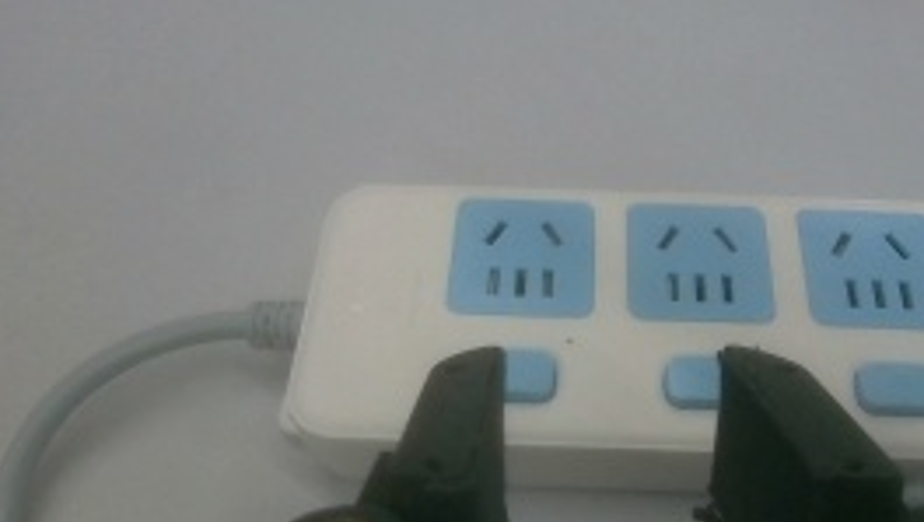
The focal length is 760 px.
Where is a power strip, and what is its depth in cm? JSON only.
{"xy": [614, 285], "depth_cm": 17.8}
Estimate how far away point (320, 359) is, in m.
0.170
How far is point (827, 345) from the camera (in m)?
0.171
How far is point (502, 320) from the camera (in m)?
0.174
